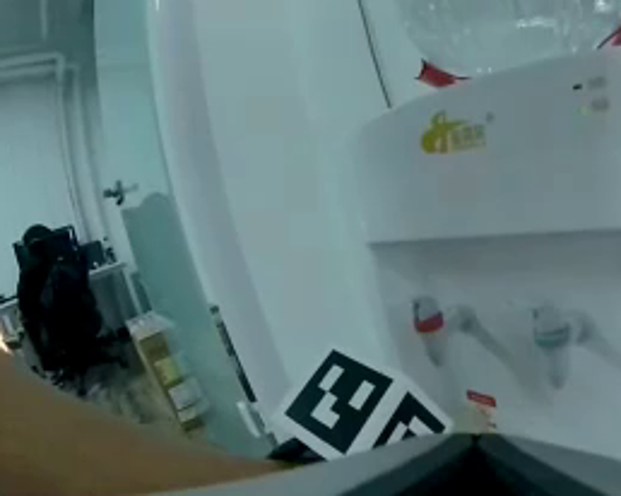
Say how far the point at column 306, row 388 is from the yellow logo near column 456, row 133.
=> approx. 19.4 cm
What's the depth to the yellow logo near column 456, row 133?
=> approx. 22.9 cm
distance from camera to the point at column 605, row 54?
=> approx. 13.3 cm
What's the distance from my viewpoint to the point at column 196, row 136?
=> approx. 77.3 cm
Along the viewing direction, how far away is the point at column 181, row 22?
=> approx. 74.8 cm
is the camera less than 9 cm away from the point at column 588, row 145
=> no
Estimate the real-world distance between the point at column 196, row 136 and the point at column 196, row 314.
=> approx. 39.7 cm
Need the closer of the point at column 545, row 1 and the point at column 196, row 314 to the camera.
=> the point at column 545, row 1
